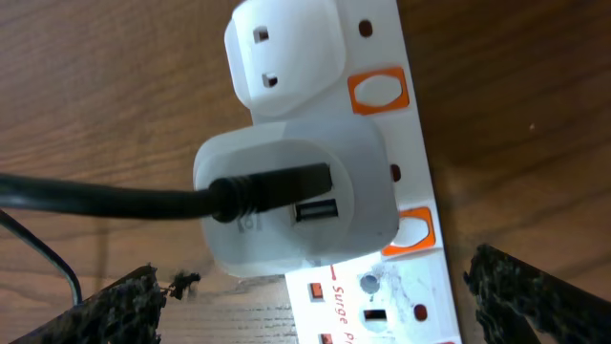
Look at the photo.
The sideways and vertical offset from the gripper's axis to the white adapter near x=321, y=232 is 0.2 in right and 0.6 in up.
